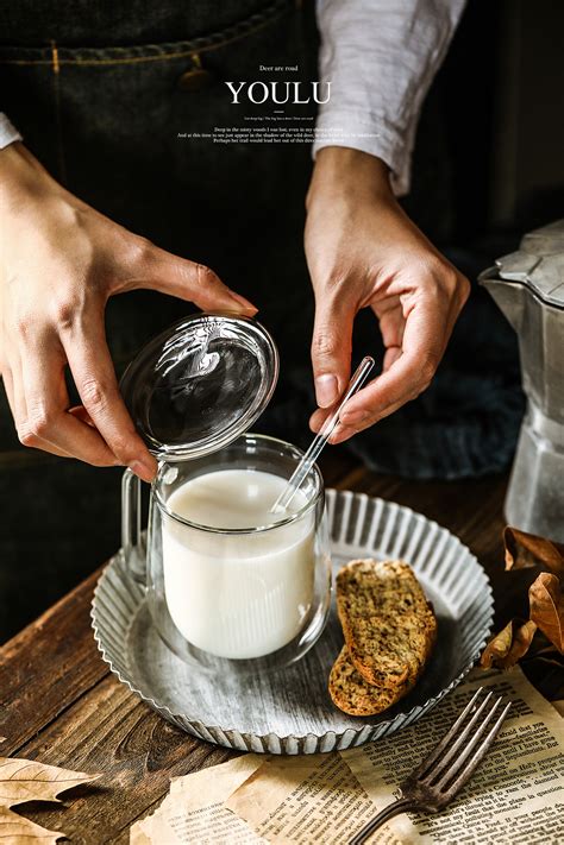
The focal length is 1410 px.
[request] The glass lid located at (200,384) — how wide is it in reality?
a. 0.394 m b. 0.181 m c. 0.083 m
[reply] c
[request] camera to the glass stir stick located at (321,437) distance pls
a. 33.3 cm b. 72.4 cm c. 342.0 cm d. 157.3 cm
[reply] b
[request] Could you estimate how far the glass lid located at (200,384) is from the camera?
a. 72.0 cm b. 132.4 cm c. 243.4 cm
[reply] a
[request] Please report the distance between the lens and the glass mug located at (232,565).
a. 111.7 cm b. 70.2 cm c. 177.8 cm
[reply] b
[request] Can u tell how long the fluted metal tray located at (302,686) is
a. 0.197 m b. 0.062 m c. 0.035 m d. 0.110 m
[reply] a
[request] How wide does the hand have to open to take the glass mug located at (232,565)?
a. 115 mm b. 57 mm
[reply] a
